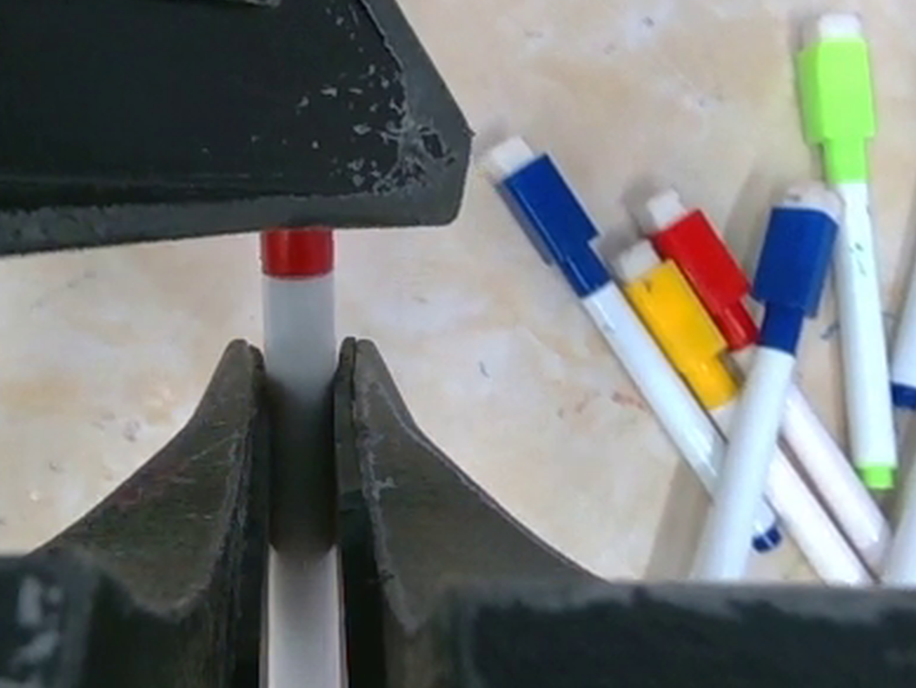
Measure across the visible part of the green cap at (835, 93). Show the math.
Real span: about 4.1 cm
Edges: (827, 15), (846, 183)
Span in the image = sqrt((846 - 827)^2 + (183 - 15)^2) = 169 px
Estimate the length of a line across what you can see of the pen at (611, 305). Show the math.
Real span: about 9.0 cm
Edges: (502, 142), (719, 468)
Span in the image = sqrt((719 - 502)^2 + (468 - 142)^2) = 392 px
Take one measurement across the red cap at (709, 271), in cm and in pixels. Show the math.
Real span: about 3.2 cm
Edges: (674, 224), (757, 336)
Span in the image = sqrt((757 - 674)^2 + (336 - 224)^2) = 139 px
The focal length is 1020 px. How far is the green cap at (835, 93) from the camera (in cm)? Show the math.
Distance from the camera = focal length * real span / span in the image = 1020 * 4.1 / 169 = 24.7 cm
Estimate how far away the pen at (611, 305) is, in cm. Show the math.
Distance from the camera = focal length * real span / span in the image = 1020 * 9.0 / 392 = 23.4 cm
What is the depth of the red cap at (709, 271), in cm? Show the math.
Distance from the camera = focal length * real span / span in the image = 1020 * 3.2 / 139 = 23.5 cm
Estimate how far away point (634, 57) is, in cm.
25.5
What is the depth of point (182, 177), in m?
0.097
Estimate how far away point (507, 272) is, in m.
0.246
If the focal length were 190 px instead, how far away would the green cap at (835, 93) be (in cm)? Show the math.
Distance from the camera = focal length * real span / span in the image = 190 * 4.1 / 169 = 4.6 cm
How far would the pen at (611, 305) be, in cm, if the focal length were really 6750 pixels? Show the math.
Distance from the camera = focal length * real span / span in the image = 6750 * 9.0 / 392 = 155.0 cm
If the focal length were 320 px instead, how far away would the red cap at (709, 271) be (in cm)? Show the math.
Distance from the camera = focal length * real span / span in the image = 320 * 3.2 / 139 = 7.4 cm
